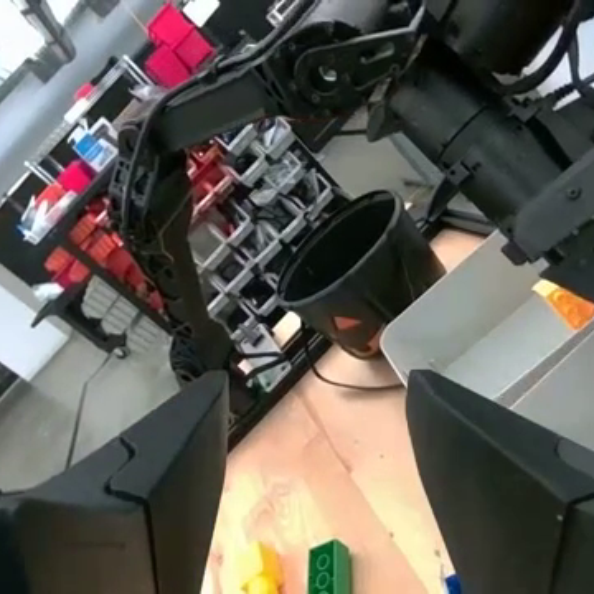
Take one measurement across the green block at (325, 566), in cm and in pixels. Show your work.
Physical size ≈ 3.6 cm
Endpoints: (309, 566), (350, 566)
Size in pixels = 350 - 309 = 41 px
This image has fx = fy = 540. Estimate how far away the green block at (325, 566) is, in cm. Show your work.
Depth = focal length * physical size / size in pixels = 540 * 3.6 / 41 = 47.4 cm
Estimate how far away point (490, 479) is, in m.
0.073
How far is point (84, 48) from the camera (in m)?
4.307
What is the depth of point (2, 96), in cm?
426.7
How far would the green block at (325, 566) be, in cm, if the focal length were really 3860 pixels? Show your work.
Depth = focal length * physical size / size in pixels = 3860 * 3.6 / 41 = 338.9 cm
